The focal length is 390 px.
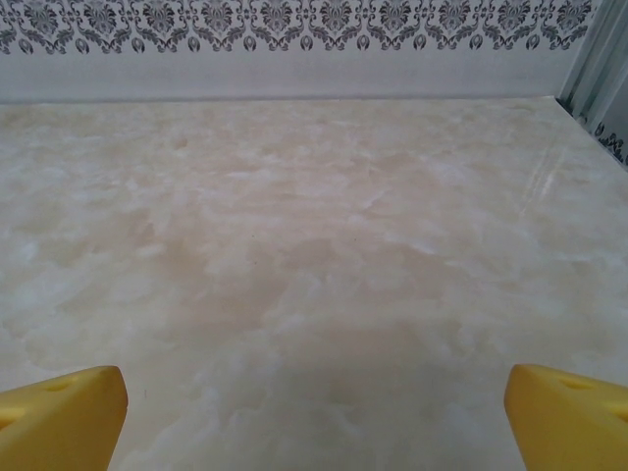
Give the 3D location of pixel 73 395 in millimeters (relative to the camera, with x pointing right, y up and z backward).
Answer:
(-47, -31, -75)

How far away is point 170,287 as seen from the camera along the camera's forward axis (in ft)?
0.751

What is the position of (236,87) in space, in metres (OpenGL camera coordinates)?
(-0.087, 0.171, -0.433)

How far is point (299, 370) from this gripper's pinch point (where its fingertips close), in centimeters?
10.2

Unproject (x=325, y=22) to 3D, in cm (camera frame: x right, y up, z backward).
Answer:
(1.1, 22.3, -39.2)

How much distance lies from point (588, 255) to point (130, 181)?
331 mm

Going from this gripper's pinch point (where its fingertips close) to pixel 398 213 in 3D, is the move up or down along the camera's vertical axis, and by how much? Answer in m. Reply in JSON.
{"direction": "up", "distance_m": 0.054}

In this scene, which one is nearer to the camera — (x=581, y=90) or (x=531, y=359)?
(x=531, y=359)

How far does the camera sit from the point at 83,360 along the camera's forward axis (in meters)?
0.195

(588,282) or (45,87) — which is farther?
(45,87)

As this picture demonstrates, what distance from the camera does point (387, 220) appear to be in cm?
26.9

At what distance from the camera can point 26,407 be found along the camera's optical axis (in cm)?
7.1

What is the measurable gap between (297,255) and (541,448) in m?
0.178

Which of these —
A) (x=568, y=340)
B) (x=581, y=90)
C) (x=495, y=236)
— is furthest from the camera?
(x=581, y=90)

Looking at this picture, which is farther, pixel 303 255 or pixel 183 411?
pixel 303 255

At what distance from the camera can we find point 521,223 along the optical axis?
26.6 centimetres

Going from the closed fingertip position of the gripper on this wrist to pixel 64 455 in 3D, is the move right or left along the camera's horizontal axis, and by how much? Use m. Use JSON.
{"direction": "left", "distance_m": 0.048}

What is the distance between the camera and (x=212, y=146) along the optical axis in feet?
1.115

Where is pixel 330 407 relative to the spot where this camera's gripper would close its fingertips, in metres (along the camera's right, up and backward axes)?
(0.007, -0.042, -0.085)

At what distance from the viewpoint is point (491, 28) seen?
0.398m

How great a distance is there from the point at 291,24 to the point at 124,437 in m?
0.387

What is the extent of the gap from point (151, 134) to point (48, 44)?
17.7 cm

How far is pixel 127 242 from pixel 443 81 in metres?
0.366

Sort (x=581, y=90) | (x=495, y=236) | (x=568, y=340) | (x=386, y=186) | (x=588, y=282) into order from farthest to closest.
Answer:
1. (x=581, y=90)
2. (x=386, y=186)
3. (x=495, y=236)
4. (x=588, y=282)
5. (x=568, y=340)

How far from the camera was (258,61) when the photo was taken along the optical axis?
0.417m

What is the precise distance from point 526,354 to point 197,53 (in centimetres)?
41.0

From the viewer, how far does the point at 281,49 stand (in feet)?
1.343
